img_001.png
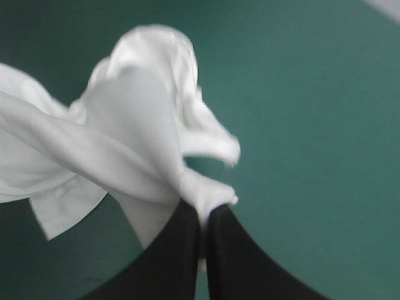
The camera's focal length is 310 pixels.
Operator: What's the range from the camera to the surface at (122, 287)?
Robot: approx. 6.2 centimeters
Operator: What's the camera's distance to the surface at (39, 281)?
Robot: approx. 35.0 centimeters
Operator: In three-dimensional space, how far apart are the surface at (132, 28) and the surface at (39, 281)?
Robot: approx. 33.7 centimeters
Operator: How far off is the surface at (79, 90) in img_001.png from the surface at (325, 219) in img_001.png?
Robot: approx. 36.3 centimeters
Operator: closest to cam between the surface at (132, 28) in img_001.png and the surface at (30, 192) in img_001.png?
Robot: the surface at (30, 192) in img_001.png
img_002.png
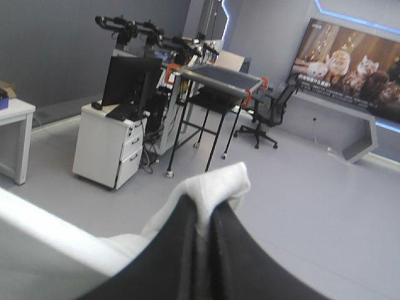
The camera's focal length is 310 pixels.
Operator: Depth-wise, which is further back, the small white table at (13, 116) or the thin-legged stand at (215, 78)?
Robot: the thin-legged stand
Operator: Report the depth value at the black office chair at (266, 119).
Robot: approx. 463.1 centimeters
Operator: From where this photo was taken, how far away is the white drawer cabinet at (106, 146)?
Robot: approx. 248.6 centimeters
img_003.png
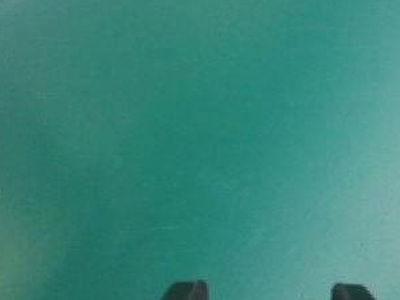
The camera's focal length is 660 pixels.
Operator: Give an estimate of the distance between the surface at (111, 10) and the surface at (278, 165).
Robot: approx. 15.6 centimeters
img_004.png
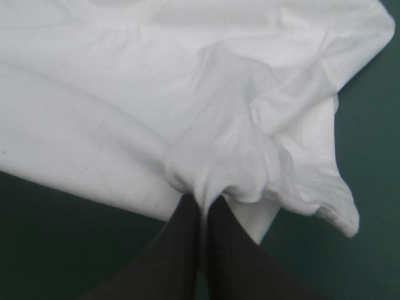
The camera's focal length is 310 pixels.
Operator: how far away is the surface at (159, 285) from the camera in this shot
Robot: approx. 6.4 centimeters
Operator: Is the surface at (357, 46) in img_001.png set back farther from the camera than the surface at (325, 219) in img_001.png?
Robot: yes
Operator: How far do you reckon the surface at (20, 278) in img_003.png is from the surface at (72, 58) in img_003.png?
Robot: approx. 14.1 centimeters
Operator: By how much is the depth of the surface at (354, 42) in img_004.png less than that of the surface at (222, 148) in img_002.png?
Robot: 397.1 centimeters
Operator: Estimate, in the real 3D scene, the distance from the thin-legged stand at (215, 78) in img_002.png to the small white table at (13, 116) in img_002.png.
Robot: approx. 177.7 centimeters
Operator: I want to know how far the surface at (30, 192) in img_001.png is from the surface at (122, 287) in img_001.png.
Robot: approx. 34.9 centimeters
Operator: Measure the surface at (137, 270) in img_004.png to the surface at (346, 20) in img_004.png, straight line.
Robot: approx. 26.1 centimeters
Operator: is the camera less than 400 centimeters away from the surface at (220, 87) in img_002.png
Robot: yes
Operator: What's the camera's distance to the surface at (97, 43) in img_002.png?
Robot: approx. 376.7 centimeters
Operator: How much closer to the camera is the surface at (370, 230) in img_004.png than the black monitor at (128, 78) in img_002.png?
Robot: 222.6 centimeters
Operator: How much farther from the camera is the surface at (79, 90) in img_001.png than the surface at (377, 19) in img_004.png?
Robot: 15.4 centimeters
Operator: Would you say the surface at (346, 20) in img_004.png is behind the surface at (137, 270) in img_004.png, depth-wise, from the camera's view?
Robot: yes
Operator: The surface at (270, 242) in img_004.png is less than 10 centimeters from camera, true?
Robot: no
